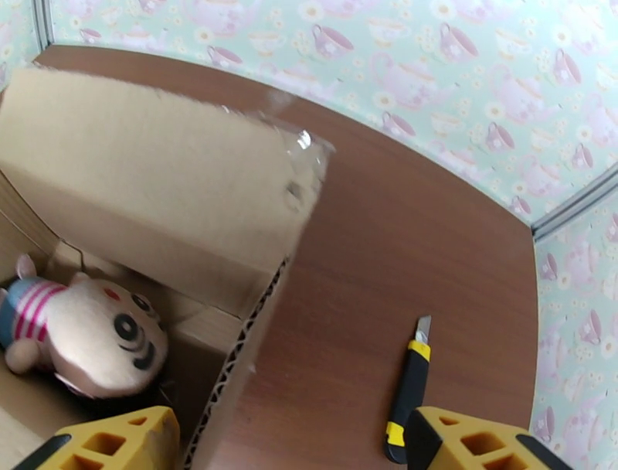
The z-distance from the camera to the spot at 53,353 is 18 cm.
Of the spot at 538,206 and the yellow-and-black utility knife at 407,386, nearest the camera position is the yellow-and-black utility knife at 407,386.
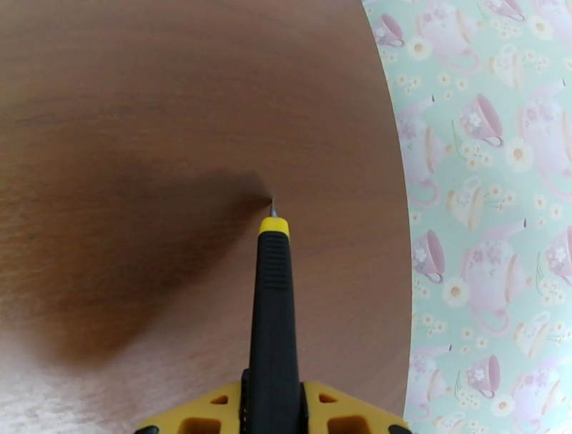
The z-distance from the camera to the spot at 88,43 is 10 cm.
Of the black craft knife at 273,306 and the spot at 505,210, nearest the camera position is the black craft knife at 273,306.
